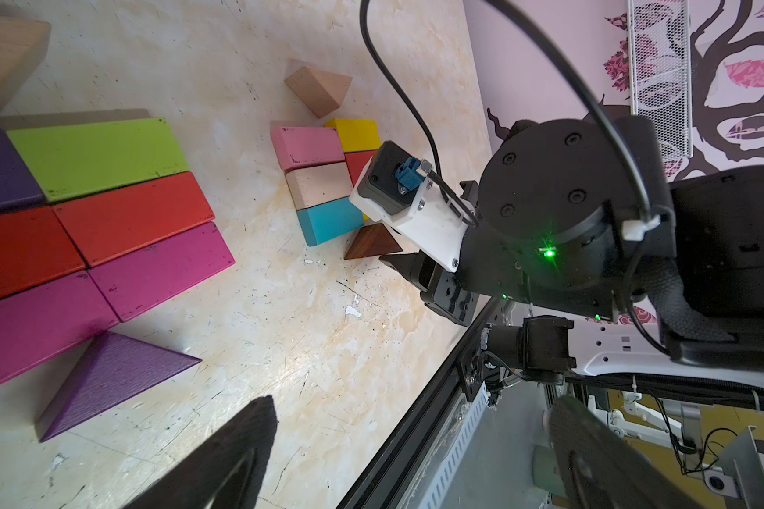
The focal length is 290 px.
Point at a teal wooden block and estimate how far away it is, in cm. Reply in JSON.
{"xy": [334, 218], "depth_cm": 26.2}
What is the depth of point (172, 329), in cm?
17.3
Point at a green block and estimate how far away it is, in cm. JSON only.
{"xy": [83, 159], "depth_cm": 14.0}
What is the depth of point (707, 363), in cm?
15.1
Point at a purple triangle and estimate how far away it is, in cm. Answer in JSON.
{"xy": [121, 365], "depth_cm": 13.3}
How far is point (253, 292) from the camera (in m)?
0.213
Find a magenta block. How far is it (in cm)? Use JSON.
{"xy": [150, 274], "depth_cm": 15.6}
